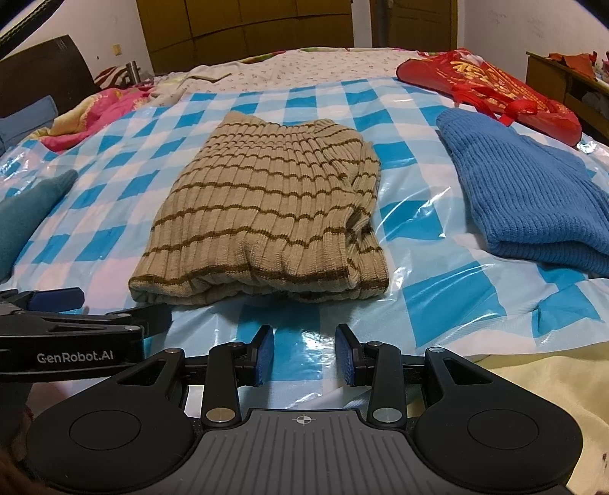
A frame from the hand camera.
(1) Range to the blue knitted sweater at [525, 190] (cm)? Roughly is fine. Say it as you would aloud.
Solution: eighteen centimetres
(2) Give the depth of point [224, 457] relative to the camera. (in cm) Roughly is fine. Say it as you would aloud.
Solution: four centimetres
(3) I'm trying to tell which is farther from the camera, point [181, 377] or point [91, 181].
Solution: point [91, 181]
